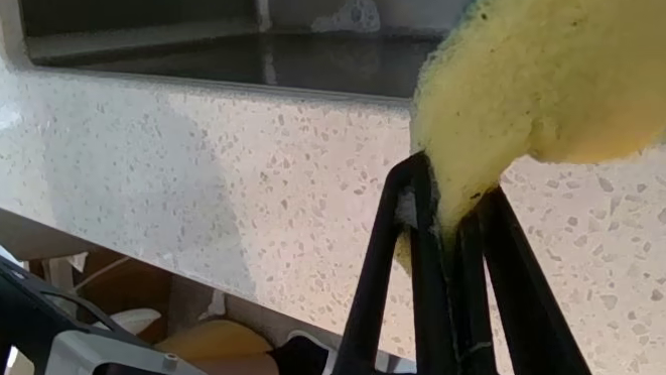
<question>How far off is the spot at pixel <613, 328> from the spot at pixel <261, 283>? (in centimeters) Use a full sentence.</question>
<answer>The straight-line distance between the spot at pixel <261, 283> and the spot at pixel <613, 328> is 16.3 centimetres.</answer>
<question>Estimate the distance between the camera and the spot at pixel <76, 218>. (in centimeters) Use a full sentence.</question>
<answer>The camera is separated from the spot at pixel <76, 218> by 41.1 centimetres.</answer>
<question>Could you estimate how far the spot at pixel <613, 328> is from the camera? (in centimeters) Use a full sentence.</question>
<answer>The spot at pixel <613, 328> lies at roughly 19.8 centimetres from the camera.</answer>
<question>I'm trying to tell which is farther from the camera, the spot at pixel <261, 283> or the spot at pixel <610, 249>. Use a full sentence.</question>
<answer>Comparing how far the spot at pixel <261, 283> and the spot at pixel <610, 249> are from the camera, the farther is the spot at pixel <261, 283>.</answer>
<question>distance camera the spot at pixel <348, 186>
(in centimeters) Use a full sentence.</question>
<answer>In camera coordinates, the spot at pixel <348, 186> has a depth of 25.9 centimetres.</answer>
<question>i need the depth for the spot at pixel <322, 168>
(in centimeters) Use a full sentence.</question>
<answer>From where the picture was taken, the spot at pixel <322, 168> is about 26.6 centimetres away.</answer>
